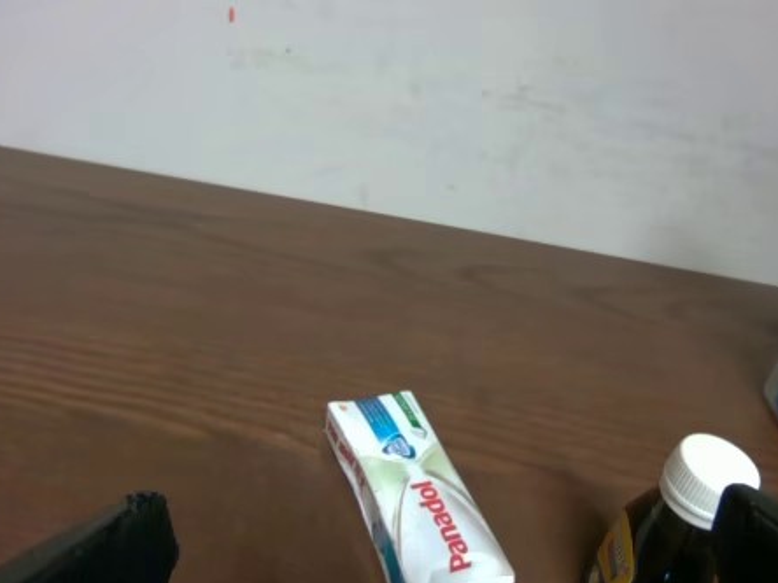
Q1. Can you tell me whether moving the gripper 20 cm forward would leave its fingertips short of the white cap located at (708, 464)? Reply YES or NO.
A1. NO.

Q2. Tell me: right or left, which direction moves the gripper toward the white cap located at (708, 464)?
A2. Right.

